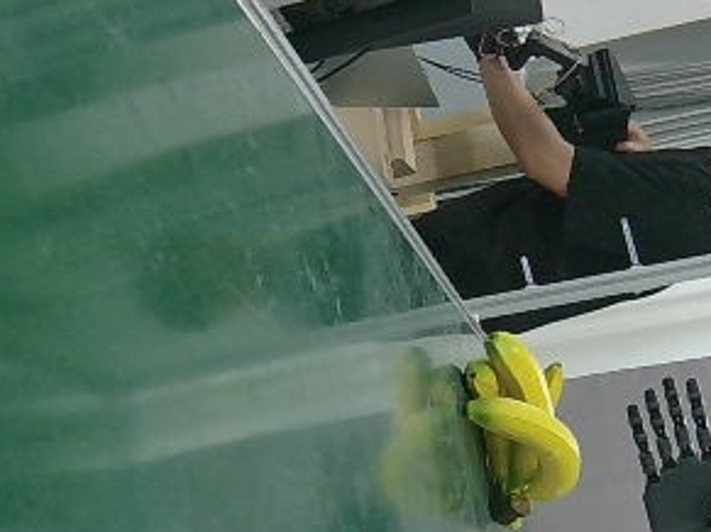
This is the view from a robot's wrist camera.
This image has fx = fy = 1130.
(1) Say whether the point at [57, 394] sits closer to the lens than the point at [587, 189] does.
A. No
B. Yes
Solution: B. Yes
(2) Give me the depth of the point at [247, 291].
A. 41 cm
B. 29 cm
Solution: A. 41 cm
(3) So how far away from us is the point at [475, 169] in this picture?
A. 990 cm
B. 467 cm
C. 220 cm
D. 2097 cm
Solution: C. 220 cm
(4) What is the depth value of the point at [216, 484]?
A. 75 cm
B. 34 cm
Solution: B. 34 cm
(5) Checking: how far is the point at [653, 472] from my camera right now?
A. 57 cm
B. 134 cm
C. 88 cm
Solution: B. 134 cm
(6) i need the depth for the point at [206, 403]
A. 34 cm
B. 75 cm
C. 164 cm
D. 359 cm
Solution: A. 34 cm
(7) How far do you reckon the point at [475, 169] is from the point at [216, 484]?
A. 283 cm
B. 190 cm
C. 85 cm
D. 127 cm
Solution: B. 190 cm
